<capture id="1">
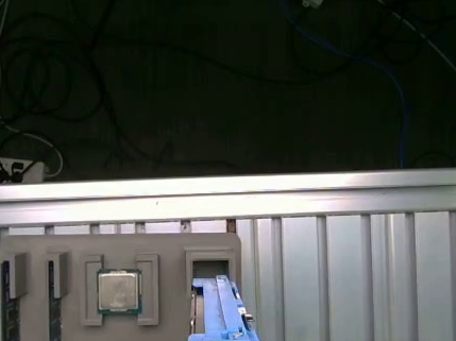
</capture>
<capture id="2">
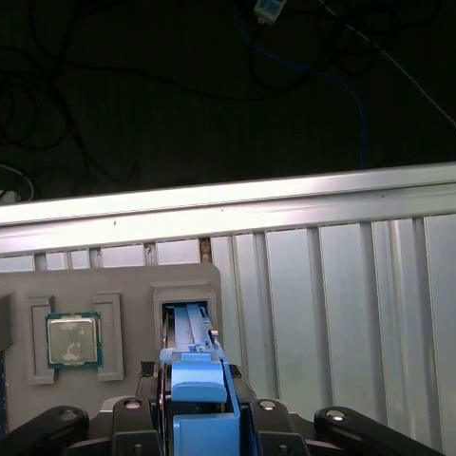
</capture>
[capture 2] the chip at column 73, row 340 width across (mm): 36
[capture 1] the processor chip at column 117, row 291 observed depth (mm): 349
